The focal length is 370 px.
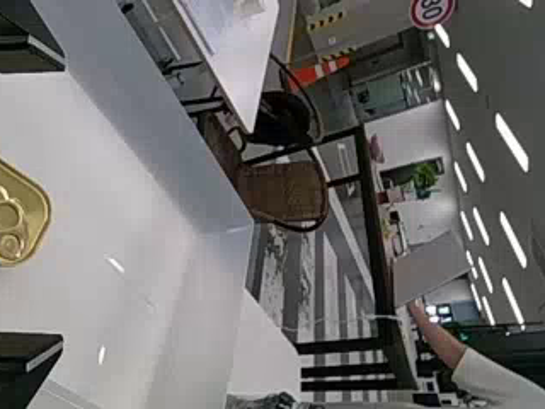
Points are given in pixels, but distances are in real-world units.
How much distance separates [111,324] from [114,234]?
0.280ft

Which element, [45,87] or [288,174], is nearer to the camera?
[45,87]

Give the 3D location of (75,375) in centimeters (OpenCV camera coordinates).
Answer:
(-15.6, 13.6, 27.7)

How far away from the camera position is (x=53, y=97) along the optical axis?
1.044 feet

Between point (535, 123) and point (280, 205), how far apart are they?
4.96 m

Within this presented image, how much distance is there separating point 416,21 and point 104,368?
4838mm

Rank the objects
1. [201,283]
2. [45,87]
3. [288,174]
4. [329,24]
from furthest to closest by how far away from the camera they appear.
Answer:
[329,24]
[288,174]
[201,283]
[45,87]

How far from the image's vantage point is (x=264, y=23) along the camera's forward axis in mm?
1534

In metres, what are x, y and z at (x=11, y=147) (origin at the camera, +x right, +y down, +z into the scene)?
(-0.204, -0.045, 0.269)

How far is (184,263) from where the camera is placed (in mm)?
448

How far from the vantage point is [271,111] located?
1.60 meters

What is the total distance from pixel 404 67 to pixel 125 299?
9547 mm

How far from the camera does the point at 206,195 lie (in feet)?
1.42

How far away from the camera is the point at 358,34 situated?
7.31 m

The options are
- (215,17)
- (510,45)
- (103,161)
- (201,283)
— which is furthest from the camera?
(510,45)

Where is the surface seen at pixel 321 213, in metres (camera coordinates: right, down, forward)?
(0.201, 0.040, 1.584)

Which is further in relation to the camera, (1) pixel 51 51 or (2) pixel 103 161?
(2) pixel 103 161

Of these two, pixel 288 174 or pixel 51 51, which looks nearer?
pixel 51 51

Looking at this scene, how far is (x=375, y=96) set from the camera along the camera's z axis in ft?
29.39

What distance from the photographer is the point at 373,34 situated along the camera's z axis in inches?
287.41

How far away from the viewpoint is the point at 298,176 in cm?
166.4

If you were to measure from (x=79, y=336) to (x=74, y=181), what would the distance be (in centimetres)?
13.5

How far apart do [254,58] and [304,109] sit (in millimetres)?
396
